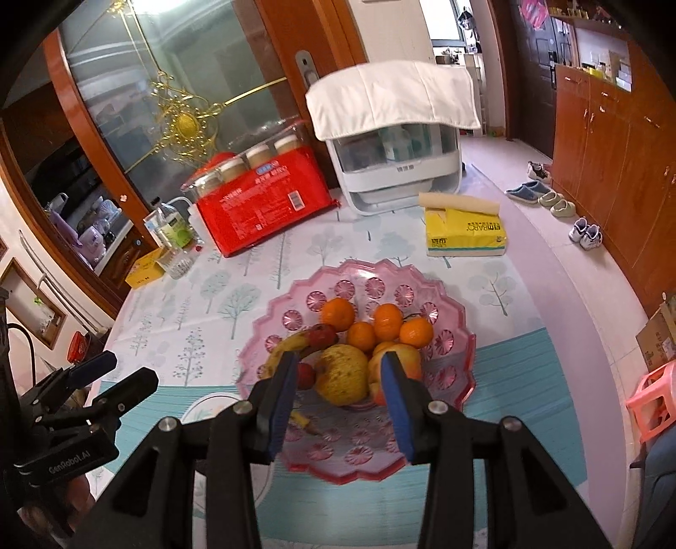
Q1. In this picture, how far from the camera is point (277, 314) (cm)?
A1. Approximately 35.1 cm

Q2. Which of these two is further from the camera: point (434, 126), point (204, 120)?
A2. Point (204, 120)

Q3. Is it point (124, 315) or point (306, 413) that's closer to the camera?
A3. Point (306, 413)

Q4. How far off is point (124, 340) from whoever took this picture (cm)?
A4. Approximately 52.7 cm

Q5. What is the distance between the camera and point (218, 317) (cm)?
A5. Approximately 46.9 cm

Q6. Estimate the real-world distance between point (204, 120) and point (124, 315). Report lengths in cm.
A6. Approximately 62.7 cm

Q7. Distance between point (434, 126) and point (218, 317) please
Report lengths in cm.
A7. Approximately 55.0 cm

